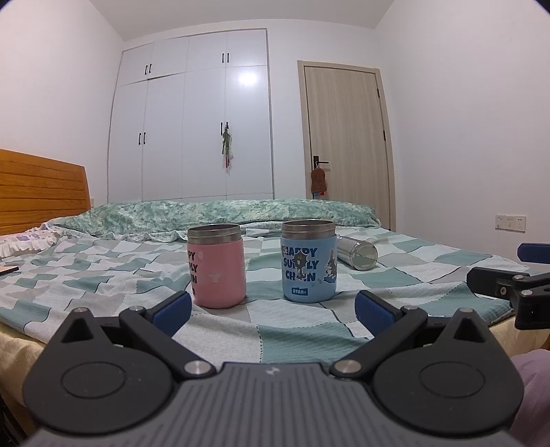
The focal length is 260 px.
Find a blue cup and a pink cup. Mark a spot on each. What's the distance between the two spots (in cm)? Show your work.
Blue cup: pixel (308, 242), depth ≈ 34.6 cm
Pink cup: pixel (215, 247), depth ≈ 33.8 cm
Gap in the image plane ≈ 12.5 cm
Depth gap = 34.6 − 33.8 = 0.8 cm
Distance = √(gap in the image plane² + depth gap²) = √(12.5² + 0.8²) = 12.5 cm
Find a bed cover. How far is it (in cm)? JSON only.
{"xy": [413, 278], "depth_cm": 40.8}
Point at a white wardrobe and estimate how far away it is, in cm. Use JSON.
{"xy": [180, 89], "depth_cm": 224.6}
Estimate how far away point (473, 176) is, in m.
1.361
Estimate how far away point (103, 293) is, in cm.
37.2
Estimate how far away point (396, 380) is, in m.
0.051
